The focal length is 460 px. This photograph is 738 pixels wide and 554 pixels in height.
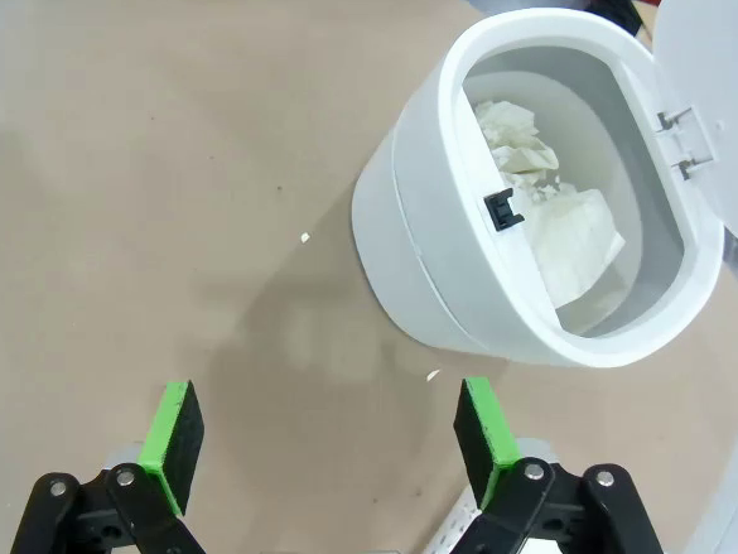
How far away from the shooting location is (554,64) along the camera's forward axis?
17.7 cm

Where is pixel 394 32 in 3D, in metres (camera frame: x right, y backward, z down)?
(0.017, -0.279, -0.165)

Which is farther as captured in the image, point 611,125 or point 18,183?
point 18,183

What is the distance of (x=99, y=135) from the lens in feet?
0.75

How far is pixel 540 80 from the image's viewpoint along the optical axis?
193 millimetres

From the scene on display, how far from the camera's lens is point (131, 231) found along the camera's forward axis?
0.23m

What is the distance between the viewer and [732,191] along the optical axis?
14.3 centimetres

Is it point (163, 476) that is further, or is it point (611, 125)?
point (611, 125)

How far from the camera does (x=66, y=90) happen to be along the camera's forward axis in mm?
224

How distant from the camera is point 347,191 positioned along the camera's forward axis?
259 mm

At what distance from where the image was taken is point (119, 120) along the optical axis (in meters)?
0.23

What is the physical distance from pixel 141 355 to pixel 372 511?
15.7 centimetres

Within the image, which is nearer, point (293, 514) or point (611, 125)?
point (611, 125)

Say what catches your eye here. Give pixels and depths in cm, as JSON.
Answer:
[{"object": "white bin", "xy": [430, 259], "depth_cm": 16.6}]

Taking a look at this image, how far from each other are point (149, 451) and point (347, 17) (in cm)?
28.0

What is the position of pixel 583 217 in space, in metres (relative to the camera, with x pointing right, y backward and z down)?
(0.089, -0.176, -0.025)

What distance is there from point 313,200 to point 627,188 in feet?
0.55

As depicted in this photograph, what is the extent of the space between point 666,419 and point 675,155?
0.793ft
